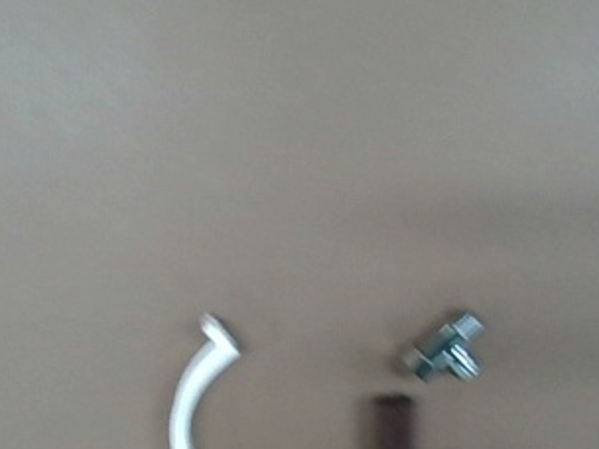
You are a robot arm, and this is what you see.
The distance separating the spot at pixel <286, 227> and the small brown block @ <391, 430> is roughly 6.4 inches.
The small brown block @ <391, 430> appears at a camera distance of 21.1 inches.
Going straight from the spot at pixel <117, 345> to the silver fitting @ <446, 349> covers 9.2 inches.
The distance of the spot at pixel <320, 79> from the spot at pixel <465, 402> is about 10.1 inches.
